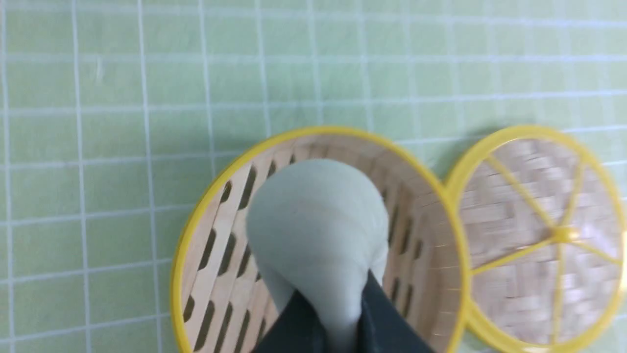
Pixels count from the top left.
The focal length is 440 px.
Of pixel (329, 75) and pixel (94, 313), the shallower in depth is pixel (94, 313).
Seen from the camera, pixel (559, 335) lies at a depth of 40.5 centimeters.
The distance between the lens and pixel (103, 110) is 34.1 centimeters.
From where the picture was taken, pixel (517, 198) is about 40.2 centimeters away.
